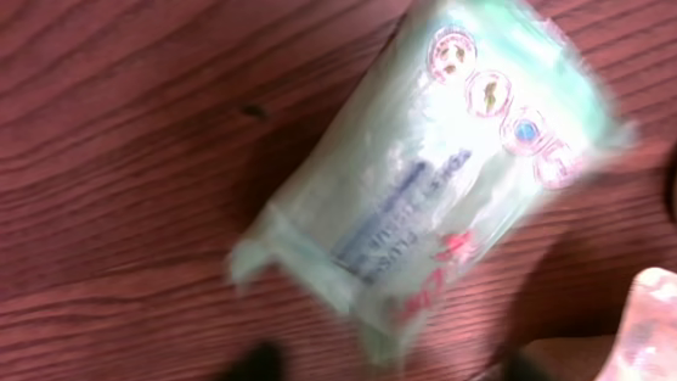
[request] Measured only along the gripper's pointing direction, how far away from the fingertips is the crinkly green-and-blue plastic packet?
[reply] 4.7 centimeters
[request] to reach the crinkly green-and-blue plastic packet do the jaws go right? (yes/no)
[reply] Yes
